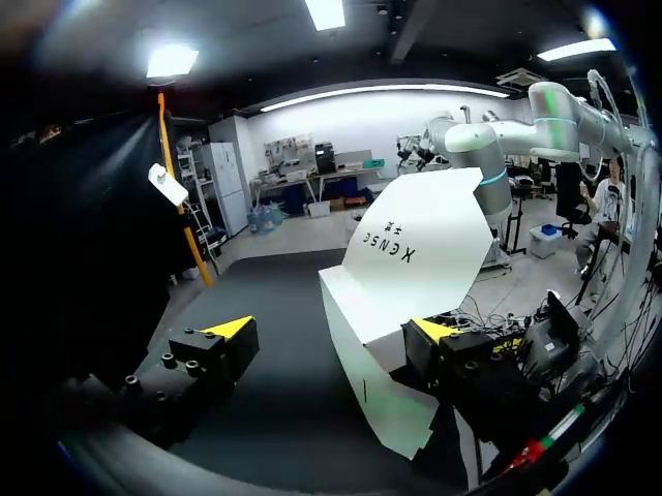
Which object has the greater depth, the point at (349, 157) or the point at (375, 290)? My answer is the point at (349, 157).
Which object has the greater depth, the point at (214, 271) or the point at (443, 229)? My answer is the point at (214, 271).
Which object has the greater depth, the point at (220, 184) or the point at (291, 324)? My answer is the point at (220, 184).
How far off is the point at (305, 233) from whoever took this picture? [metres] Estimated at 3.48 m.
Give me the direct distance from the point at (291, 324) to the point at (443, 229). [metres] Around 0.39 m, point to point.
Please give distance of the point at (349, 157) from the point at (220, 184). [metres] Approximately 2.75 m.
